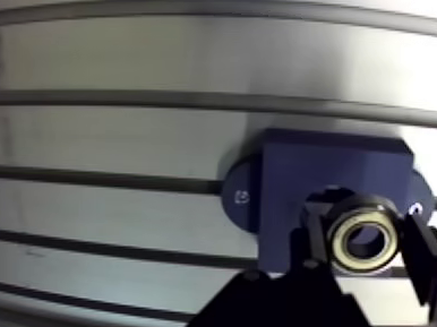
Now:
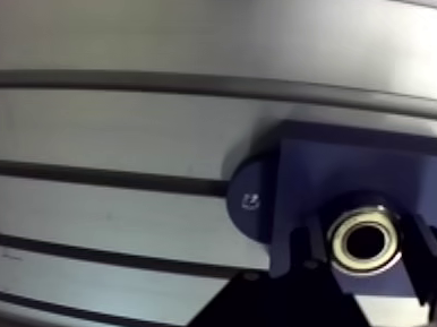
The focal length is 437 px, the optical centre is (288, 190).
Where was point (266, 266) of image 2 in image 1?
[256, 254]
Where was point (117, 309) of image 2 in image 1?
[128, 299]
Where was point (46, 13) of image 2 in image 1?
[68, 41]
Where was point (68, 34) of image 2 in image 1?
[87, 59]
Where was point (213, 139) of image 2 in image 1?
[210, 146]
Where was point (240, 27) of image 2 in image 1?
[230, 52]
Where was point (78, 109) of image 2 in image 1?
[96, 122]
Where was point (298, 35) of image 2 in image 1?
[277, 57]
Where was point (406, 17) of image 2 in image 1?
[367, 38]
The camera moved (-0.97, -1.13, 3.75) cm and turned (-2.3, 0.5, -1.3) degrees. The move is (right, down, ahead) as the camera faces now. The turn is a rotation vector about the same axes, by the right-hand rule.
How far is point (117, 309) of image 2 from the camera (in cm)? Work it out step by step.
In image 1: (128, 299)
Lens distortion: too large to triangulate
Estimated depth ≈ 24.3 cm
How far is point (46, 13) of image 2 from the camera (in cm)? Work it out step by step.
In image 1: (68, 41)
Lens distortion: too large to triangulate
Estimated depth ≈ 16.5 cm
